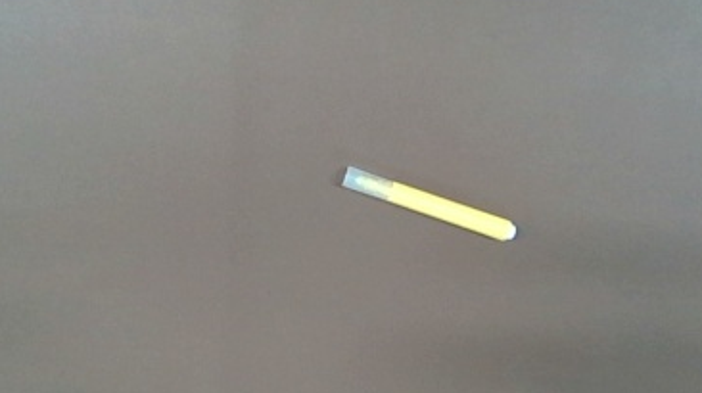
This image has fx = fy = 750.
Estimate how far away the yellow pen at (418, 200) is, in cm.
55.2
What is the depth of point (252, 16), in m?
0.53
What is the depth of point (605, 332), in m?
0.57
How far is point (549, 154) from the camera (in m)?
0.54
